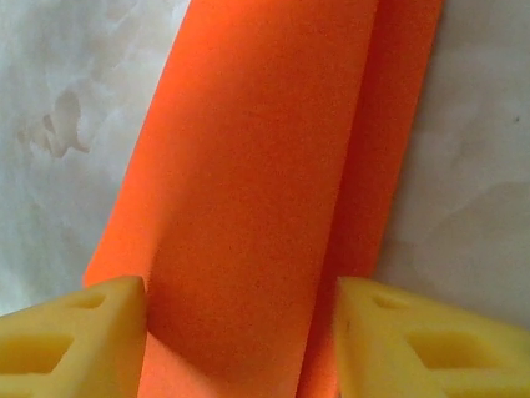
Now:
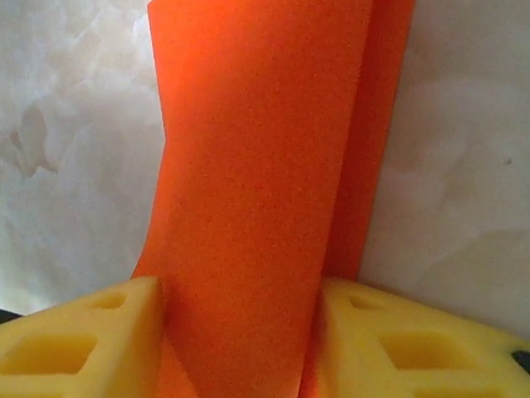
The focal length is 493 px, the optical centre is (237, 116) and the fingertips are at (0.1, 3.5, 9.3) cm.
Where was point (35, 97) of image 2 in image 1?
[70, 81]
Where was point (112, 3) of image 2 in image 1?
out of view
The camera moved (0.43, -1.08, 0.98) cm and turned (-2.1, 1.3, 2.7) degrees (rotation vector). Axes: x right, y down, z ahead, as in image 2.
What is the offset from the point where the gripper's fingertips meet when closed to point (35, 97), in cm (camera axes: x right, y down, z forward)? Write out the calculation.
Match in image 1: (70, 81)
Lens distortion: small
With the camera's turn undone = (70, 81) rotated by (2.1, -1.3, -2.7) degrees = (55, 71)
Disparity in y = 71 - 97 = -26 px
Pixels from centre = 71 - 116 = -45 px
Depth = (focal length * move down - pixels from centre * move ahead) / disparity = (493 * (-1.08) - (-45) * 0.98) / (-26) = (-532.44 - (-44.1)) / (-26) = -488.34 / (-26) = 18.8 cm
Right of the camera = (x - centre x) * depth / focal length = (35 - 237) * 18.8 / 493 = -7.7 cm
Down from the camera = (y - centre y) * depth / focal length = (97 - 116) * 18.8 / 493 = -0.7 cm
From the fingertips = (right, down, depth) - fingertips = (-7.7, -0.7, 18.8) - (0.1, 3.5, 9.3) = (-7.8, -4.2, 9.5) cm
Is that point where the fingertips would close? no
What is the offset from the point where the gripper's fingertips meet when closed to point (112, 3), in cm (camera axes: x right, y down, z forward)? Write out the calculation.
Match in image 1: out of view, so can't triangulate
Estimated depth ≈ 13.9 cm
Right of the camera = (x - centre x) * depth / focal length = (112 - 237) * 13.9 / 493 = -3.5 cm
Down from the camera = (y - centre y) * depth / focal length = (3 - 116) * 13.9 / 493 = -3.2 cm
From the fingertips = (right, down, depth) - fingertips = (-3.5, -3.2, 13.9) - (0.1, 3.5, 9.3) = (-3.6, -6.7, 4.6) cm
Is that point where the fingertips would close? no
